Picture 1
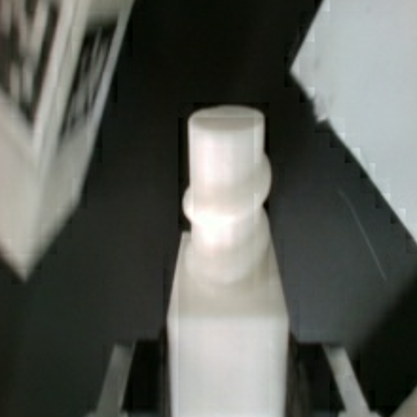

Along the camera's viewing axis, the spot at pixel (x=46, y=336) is 131 mm out.
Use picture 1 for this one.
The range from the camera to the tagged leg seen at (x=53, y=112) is 75 mm.
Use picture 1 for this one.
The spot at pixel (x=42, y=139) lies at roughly 76 mm from the camera.
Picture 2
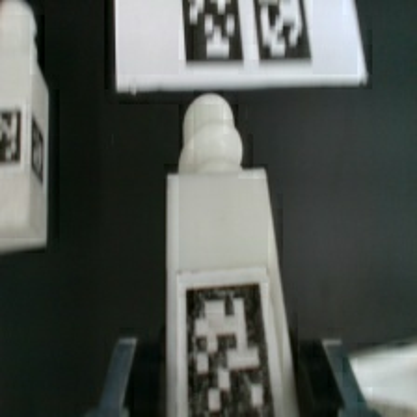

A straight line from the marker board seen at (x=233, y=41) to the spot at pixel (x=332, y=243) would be 117 mm long.
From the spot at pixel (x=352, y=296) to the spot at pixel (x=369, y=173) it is 61 mm.
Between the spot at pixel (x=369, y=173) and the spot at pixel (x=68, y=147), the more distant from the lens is the spot at pixel (x=369, y=173).
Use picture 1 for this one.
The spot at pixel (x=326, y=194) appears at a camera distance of 100 mm.
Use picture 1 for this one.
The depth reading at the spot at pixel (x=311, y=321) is 112 mm.
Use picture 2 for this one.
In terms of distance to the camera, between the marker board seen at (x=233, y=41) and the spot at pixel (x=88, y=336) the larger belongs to the marker board seen at (x=233, y=41).
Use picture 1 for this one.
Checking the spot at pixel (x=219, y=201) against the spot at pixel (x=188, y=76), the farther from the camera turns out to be the spot at pixel (x=188, y=76).
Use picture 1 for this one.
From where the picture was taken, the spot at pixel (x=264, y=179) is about 75 mm away.
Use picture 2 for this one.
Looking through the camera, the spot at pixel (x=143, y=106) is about 214 mm away.
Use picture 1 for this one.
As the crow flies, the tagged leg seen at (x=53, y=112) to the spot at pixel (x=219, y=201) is 43 mm.
